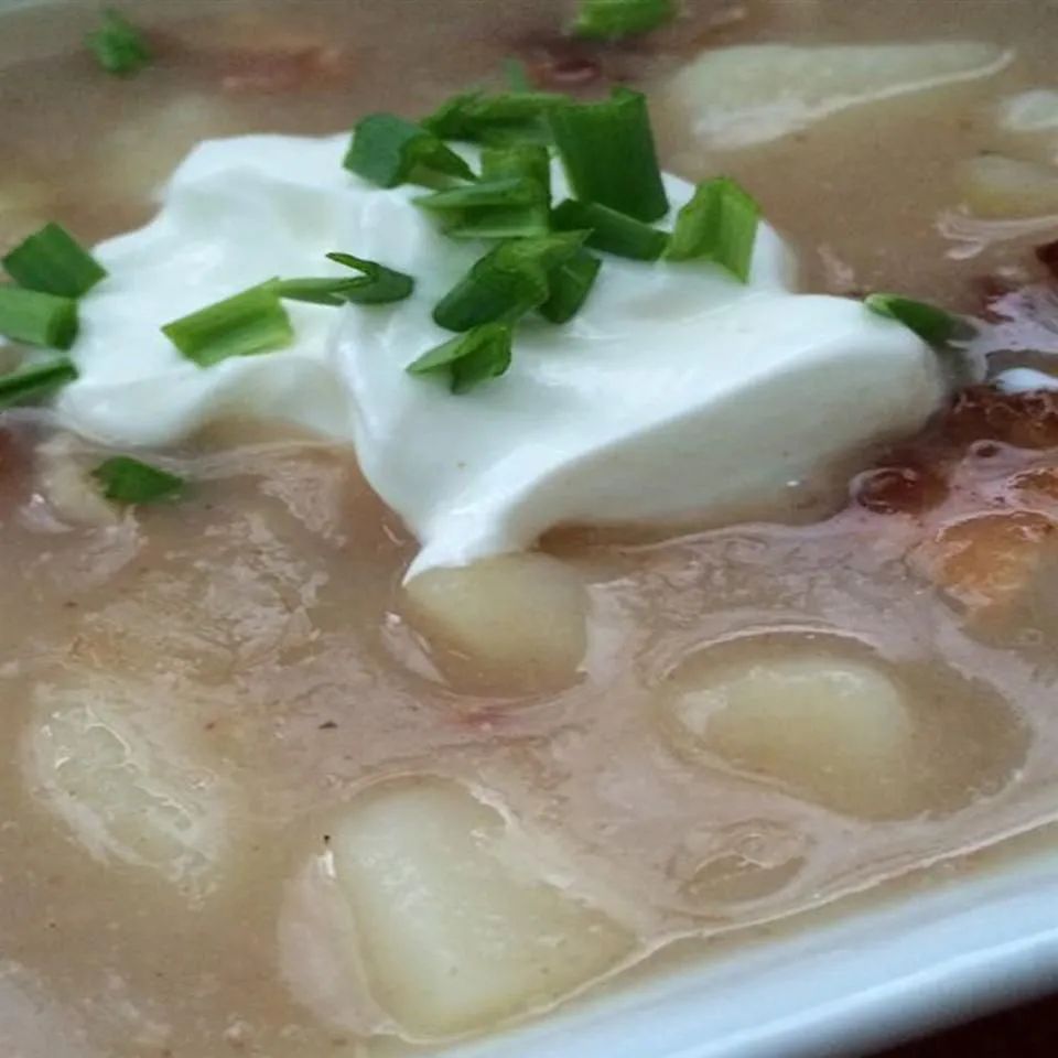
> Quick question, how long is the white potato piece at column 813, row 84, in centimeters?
about 2.8 centimeters
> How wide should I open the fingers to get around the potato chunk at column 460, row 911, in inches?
about 0.7 inches
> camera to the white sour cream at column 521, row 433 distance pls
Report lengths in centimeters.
about 20.2 centimeters
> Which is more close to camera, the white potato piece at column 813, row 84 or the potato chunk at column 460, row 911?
the potato chunk
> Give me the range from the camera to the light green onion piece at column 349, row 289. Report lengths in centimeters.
about 20.6 centimeters
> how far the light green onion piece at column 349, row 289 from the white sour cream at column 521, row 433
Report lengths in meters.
about 0.016 meters
